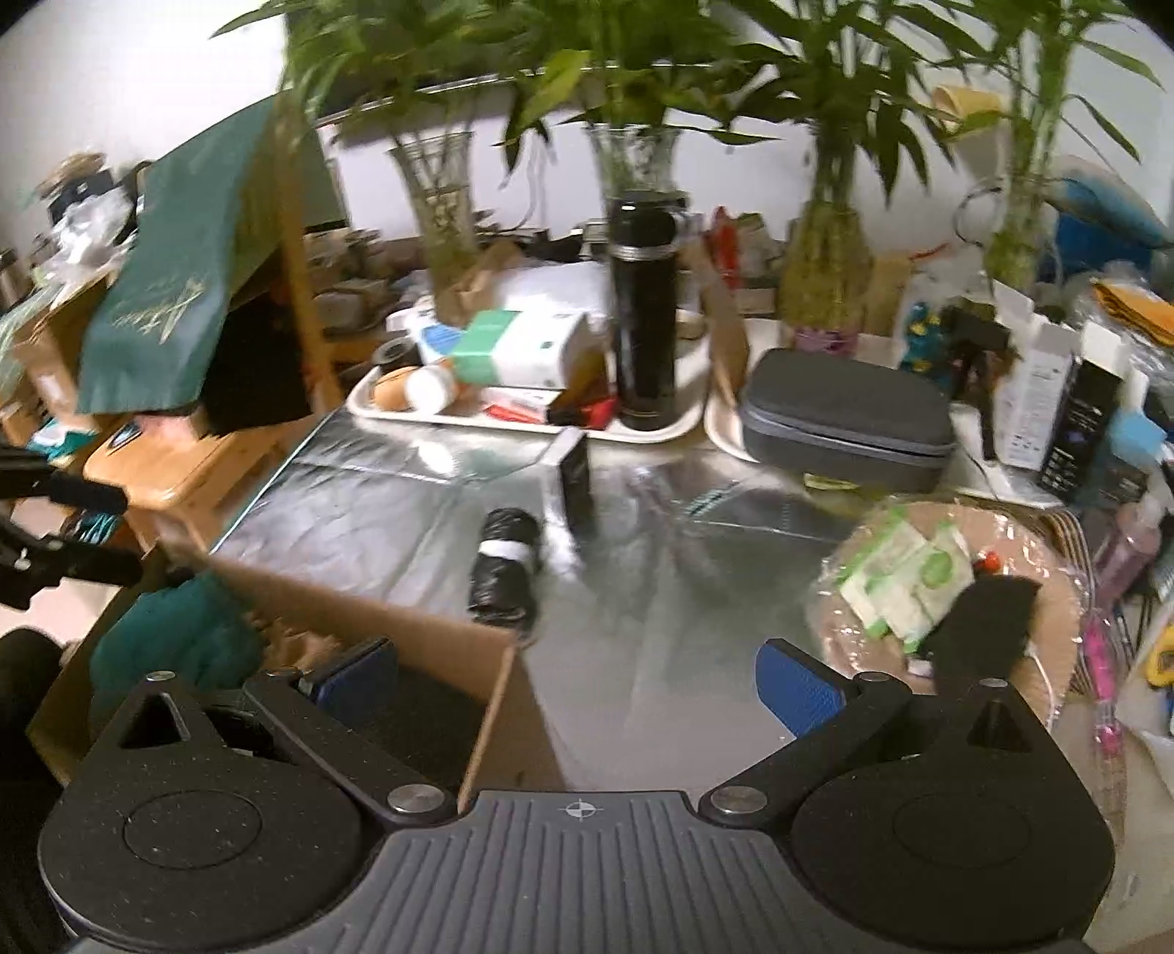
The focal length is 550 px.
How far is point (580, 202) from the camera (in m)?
1.080
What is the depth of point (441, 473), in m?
0.563
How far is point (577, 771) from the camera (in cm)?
33.7
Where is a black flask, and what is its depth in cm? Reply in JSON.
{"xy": [646, 223], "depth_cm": 42.1}
